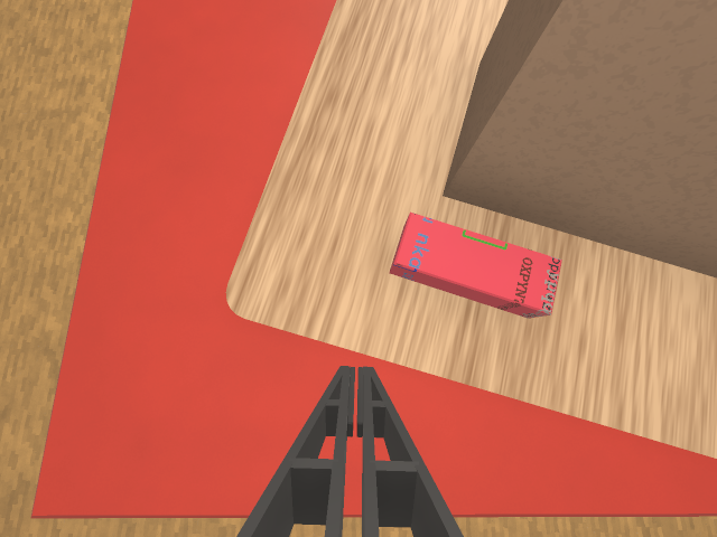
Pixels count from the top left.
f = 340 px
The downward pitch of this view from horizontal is 77 deg.
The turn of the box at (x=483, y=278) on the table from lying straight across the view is 18 deg.
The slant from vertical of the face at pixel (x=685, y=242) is 0 deg.
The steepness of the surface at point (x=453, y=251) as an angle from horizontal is 0 deg.
